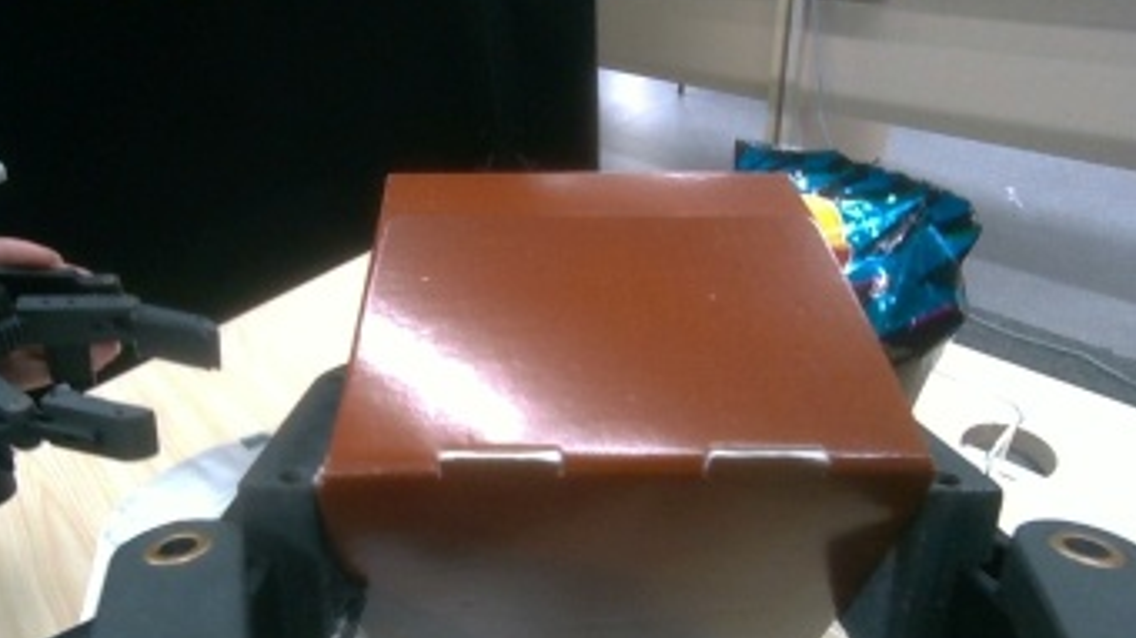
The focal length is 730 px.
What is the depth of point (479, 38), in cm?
150.7
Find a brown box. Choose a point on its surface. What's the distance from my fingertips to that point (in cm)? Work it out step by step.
Where the fingertips would meet: at (572, 398), depth ≈ 11.2 cm
Brown box: at (629, 465), depth ≈ 6.5 cm
Forward = object depth − fingertip depth = 6.5 − 11.2 = -4.7 cm
Right of the fingertips ≈ 0.2 cm
Down from the fingertips ≈ 0.3 cm
Total distance = √(forward² + right² + down²) = √((-4.7)² + 0.2² + 0.3²) = 4.7 cm
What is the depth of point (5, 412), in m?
0.268
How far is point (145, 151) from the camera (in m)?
1.220
